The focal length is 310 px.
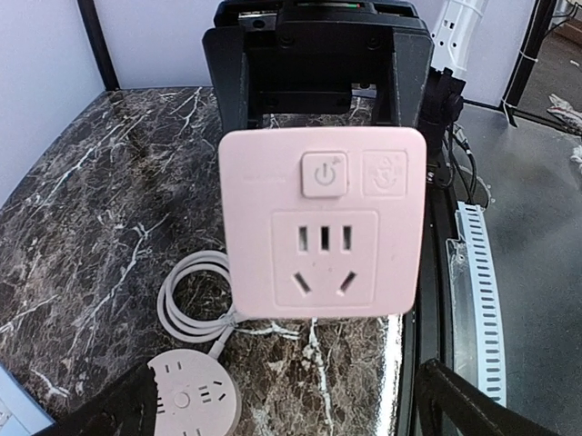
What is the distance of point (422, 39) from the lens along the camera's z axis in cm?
11.1

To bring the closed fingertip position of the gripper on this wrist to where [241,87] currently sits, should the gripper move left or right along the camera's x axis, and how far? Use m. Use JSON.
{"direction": "left", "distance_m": 0.019}

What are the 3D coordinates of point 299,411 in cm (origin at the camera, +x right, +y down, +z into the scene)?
(1.5, 18.0, 25.5)

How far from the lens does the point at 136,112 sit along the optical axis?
588mm

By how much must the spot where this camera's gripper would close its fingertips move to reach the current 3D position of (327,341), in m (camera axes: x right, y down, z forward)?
(0.042, 0.070, 0.205)

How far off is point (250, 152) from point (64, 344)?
0.365 metres

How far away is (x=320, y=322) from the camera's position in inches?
12.27

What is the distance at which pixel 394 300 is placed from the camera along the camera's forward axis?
0.089 meters

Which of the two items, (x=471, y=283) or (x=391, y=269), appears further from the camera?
(x=471, y=283)

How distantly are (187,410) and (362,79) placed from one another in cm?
28.3

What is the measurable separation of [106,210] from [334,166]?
435mm

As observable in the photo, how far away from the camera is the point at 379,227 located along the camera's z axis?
85mm

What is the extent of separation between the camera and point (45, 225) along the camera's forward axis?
0.401 metres

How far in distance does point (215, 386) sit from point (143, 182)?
1.086 ft

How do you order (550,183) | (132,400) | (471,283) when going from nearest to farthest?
(132,400), (471,283), (550,183)

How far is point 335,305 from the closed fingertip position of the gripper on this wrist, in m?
0.031

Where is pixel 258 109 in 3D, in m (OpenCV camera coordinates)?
(-0.014, -0.063, 0.171)

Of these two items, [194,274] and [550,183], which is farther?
[550,183]

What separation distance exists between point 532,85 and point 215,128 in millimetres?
695

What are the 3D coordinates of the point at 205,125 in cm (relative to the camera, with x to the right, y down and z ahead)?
(-14.0, -16.9, 53.6)

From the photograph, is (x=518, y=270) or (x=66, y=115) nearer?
(x=518, y=270)

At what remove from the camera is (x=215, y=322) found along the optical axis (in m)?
0.292

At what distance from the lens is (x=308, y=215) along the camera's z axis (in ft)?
0.284

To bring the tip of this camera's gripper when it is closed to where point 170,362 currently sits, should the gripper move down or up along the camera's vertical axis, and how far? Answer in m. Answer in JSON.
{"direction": "down", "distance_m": 0.080}

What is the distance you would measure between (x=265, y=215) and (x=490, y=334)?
335 mm

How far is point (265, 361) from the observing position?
287mm

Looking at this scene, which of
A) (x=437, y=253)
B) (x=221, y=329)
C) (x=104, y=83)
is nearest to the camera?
(x=221, y=329)
